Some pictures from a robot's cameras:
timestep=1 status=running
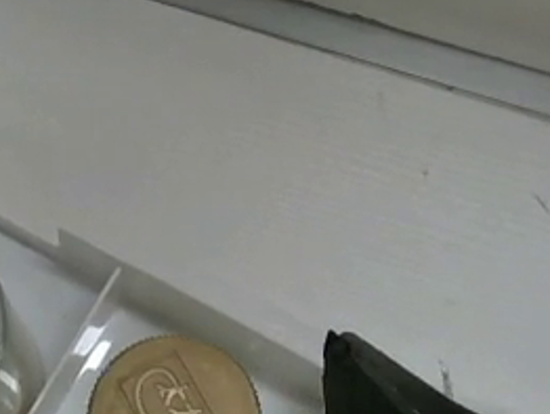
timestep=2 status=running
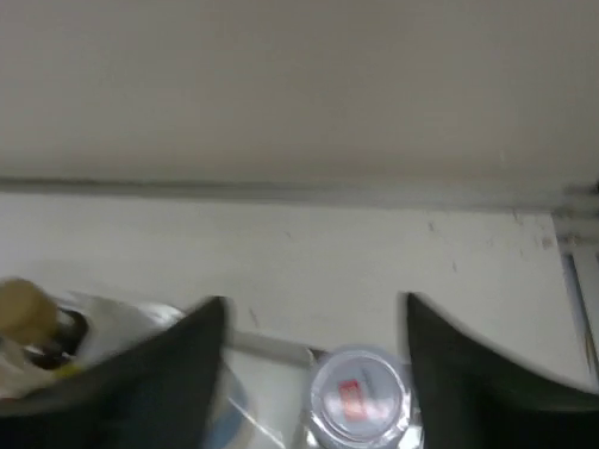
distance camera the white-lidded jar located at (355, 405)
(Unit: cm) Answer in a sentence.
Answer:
The depth of the white-lidded jar located at (355, 405) is 24.3 centimeters.
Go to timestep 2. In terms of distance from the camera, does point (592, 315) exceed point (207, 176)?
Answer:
no
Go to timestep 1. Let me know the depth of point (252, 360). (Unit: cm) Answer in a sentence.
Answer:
Seen from the camera, point (252, 360) lies at a depth of 27.6 centimeters.
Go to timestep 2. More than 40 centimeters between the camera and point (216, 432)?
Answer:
no
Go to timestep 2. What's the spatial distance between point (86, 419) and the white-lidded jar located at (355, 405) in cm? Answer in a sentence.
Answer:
The white-lidded jar located at (355, 405) lies at a distance from point (86, 419) of about 20.2 centimeters.
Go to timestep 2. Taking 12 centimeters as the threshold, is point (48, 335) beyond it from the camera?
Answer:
yes
